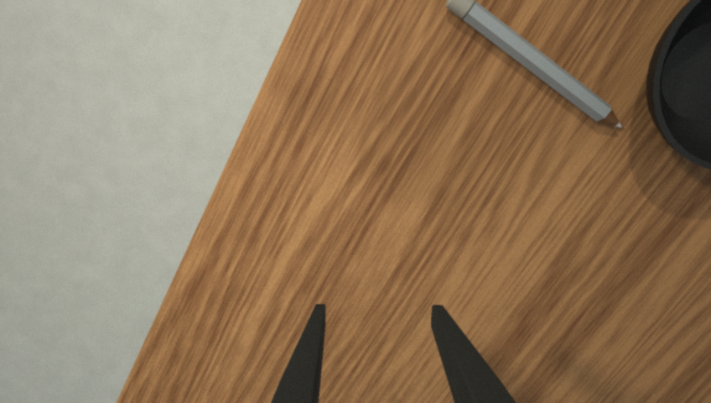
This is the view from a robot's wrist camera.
The pencil at <533, 60> has a depth from the camera of 21.3 cm.
Straight-line distance, point <542, 16> to the pencil at <533, 60>: 2.6 cm.
The extra depth of point <163, 101> over point <446, 266> is 87.7 cm.
